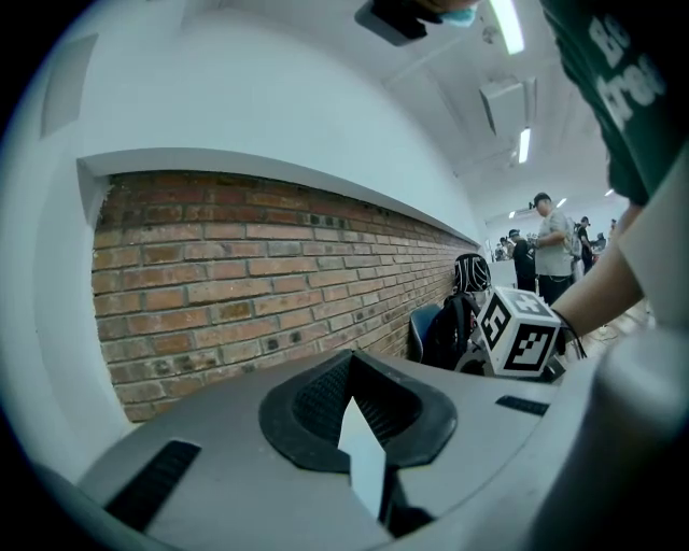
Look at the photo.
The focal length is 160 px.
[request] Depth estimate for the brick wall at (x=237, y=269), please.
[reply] about 16 in
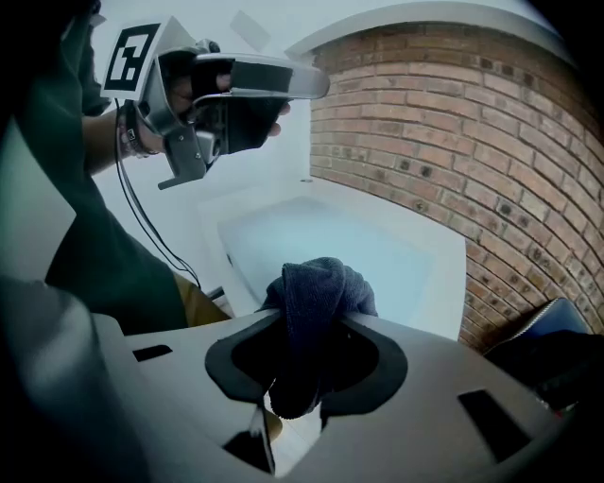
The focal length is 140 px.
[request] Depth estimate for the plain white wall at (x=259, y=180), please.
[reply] about 26 in
